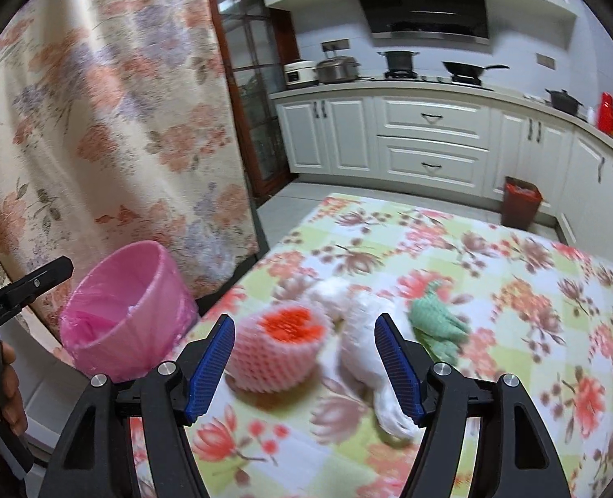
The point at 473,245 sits 13.2 inches from the camera.
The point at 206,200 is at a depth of 22.7 inches.
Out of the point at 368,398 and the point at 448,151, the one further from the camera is the point at 448,151.
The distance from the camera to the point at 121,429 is 1.9 inches.
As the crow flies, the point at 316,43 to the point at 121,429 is 98.4 inches.
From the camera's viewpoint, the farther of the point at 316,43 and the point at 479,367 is the point at 316,43.
